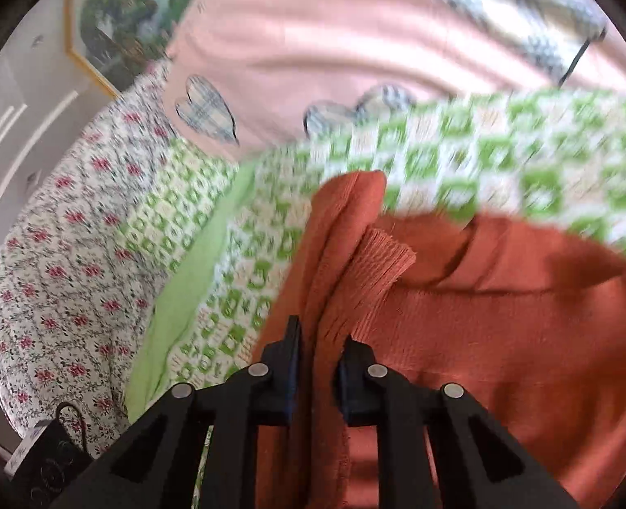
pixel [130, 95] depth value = 55 cm.
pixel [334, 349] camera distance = 9 cm.
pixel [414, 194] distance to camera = 22 cm.
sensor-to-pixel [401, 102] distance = 27 cm.
